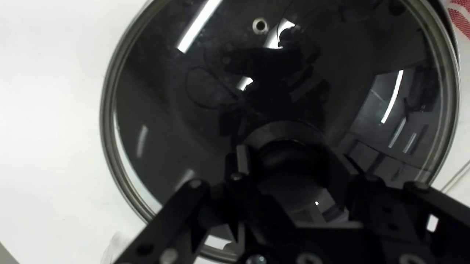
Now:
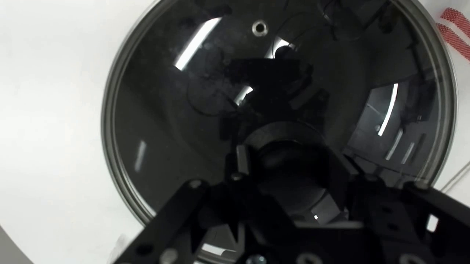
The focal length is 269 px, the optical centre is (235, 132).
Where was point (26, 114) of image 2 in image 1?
[19, 102]
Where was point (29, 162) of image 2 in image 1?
[20, 154]
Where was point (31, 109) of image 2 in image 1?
[23, 96]
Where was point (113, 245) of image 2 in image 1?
[108, 244]
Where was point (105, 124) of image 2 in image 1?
[107, 99]
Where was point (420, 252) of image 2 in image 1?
on the gripper
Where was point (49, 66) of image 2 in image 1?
[45, 50]
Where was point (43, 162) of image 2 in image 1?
[36, 154]
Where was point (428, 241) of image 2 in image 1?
on the gripper
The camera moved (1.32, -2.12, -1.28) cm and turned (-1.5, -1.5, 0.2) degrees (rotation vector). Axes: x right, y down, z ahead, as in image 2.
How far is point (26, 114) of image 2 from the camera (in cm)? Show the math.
Match in image 1: (19, 102)
Lens distortion: small
Without the rotation = (19, 102) rotated by (1.5, 1.5, -0.2) degrees = (30, 96)
Shift in y = 96 - 114 = -18 px
Pixels from centre = 96 - 132 = -36 px
Depth = (focal length × move down - pixels from centre × move ahead) / shift = (269 × (-2.12) - (-36) × (-1.28)) / (-18) = (-570.28 - 46.08) / (-18) = -616.36 / (-18) = 34.2 cm
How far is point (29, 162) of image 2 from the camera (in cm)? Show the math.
Match in image 1: (20, 154)
Lens distortion: small
Without the rotation = (20, 154) rotated by (1.5, 1.5, -0.2) degrees = (32, 147)
Shift in y = 147 - 162 = -15 px
Pixels from centre = 147 - 132 = 15 px
Depth = (focal length × move down - pixels from centre × move ahead) / shift = (269 × (-2.12) - 15 × (-1.28)) / (-15) = (-570.28 - (-19.2)) / (-15) = -551.08 / (-15) = 36.7 cm
